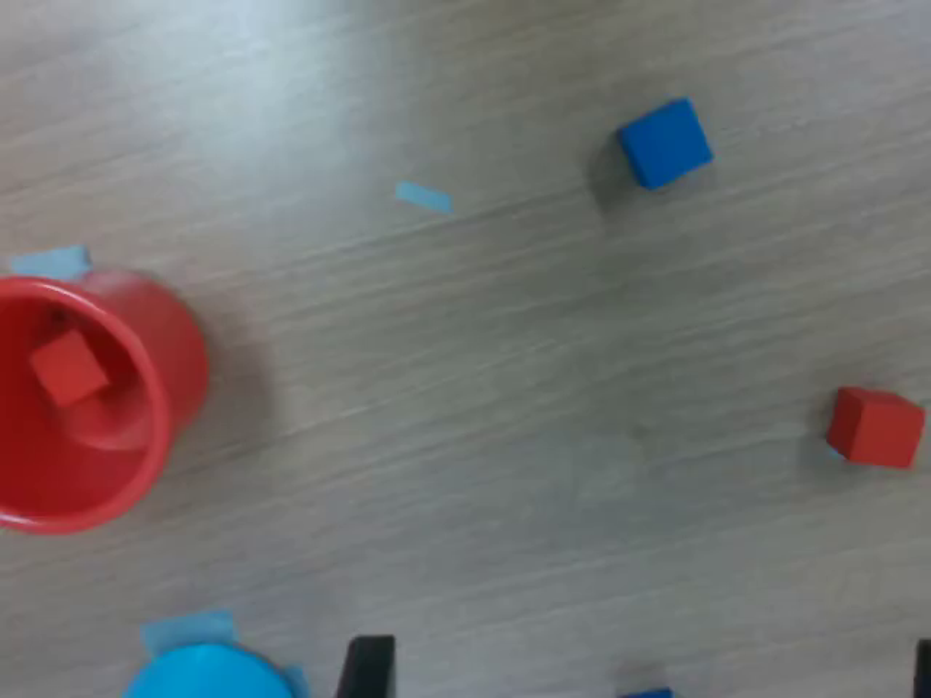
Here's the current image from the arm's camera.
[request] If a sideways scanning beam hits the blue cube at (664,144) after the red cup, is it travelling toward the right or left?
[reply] right
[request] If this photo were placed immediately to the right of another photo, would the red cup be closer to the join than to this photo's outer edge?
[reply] yes
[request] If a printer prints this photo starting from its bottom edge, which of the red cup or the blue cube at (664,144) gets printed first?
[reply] the red cup
